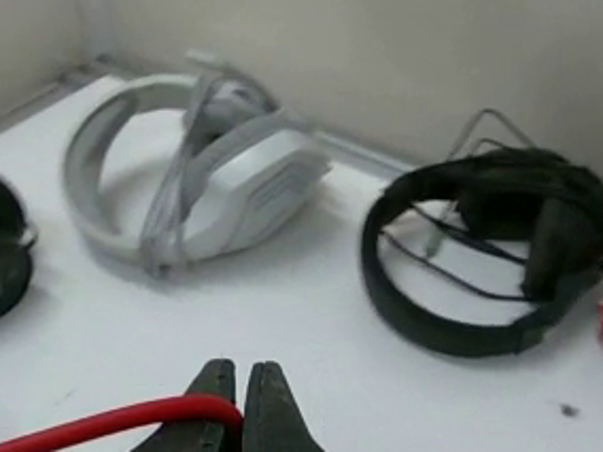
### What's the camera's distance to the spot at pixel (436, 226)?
64.9 centimetres

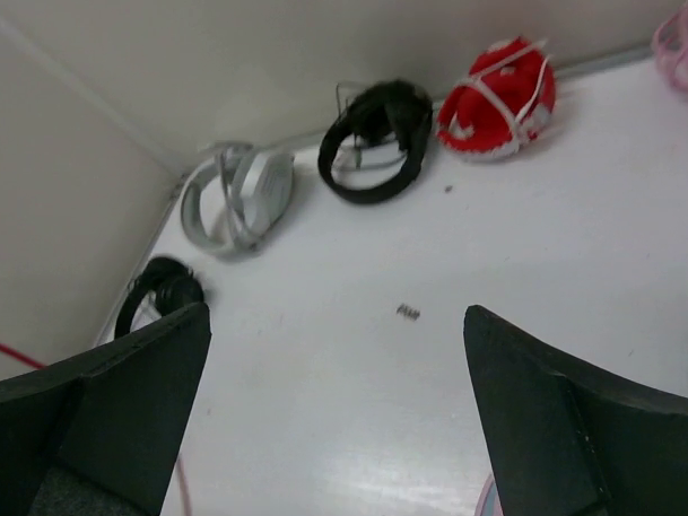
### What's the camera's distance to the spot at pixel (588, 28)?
52.2 centimetres

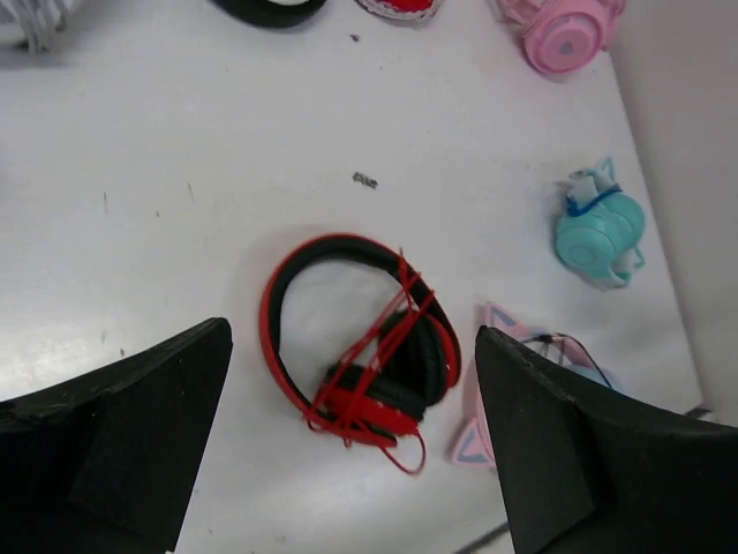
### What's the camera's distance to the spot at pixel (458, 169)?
54.1 centimetres

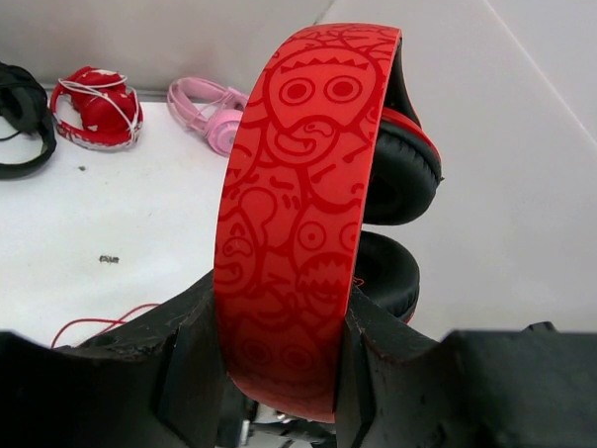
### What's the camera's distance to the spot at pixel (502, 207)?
75.1 centimetres

